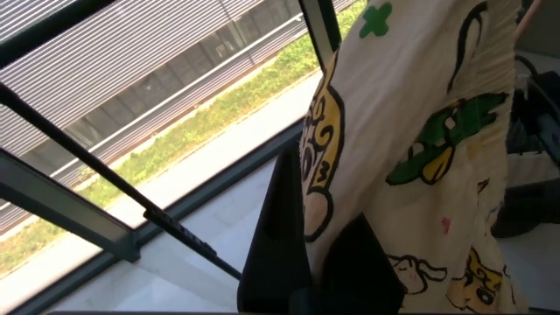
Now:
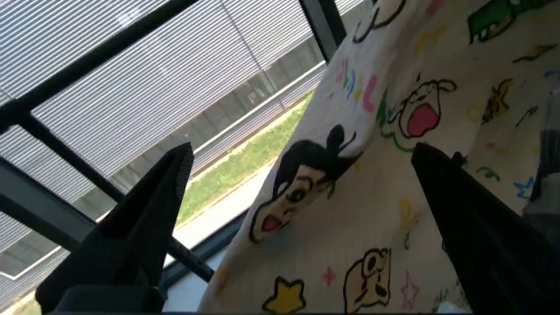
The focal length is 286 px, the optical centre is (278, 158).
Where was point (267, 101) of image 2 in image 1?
[236, 56]
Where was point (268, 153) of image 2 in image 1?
[236, 111]
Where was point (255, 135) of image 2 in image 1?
[223, 91]
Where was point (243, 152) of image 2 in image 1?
[211, 109]
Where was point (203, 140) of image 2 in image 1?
[167, 94]
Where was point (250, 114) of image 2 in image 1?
[218, 68]
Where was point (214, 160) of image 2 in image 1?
[180, 116]
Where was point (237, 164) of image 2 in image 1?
[204, 120]
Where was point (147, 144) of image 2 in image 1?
[104, 96]
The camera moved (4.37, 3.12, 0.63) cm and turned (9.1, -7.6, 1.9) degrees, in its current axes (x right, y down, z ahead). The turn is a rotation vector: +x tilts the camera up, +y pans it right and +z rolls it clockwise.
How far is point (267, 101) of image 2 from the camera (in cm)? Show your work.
Same point in image 1: (236, 56)
Lens distortion: small
Corrected for the turn = (236, 56) rotated by (-9.1, 7.6, -1.9) degrees = (273, 106)
Disparity in x = 273 - 267 = 6 px, too small to triangulate
Estimated depth: about 215.2 cm
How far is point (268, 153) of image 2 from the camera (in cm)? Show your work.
Same point in image 1: (236, 111)
Lens distortion: small
Corrected for the turn = (236, 111) rotated by (-9.1, 7.6, -1.9) degrees = (274, 158)
Disparity in x = 274 - 268 = 6 px, too small to triangulate
Estimated depth: about 224.3 cm
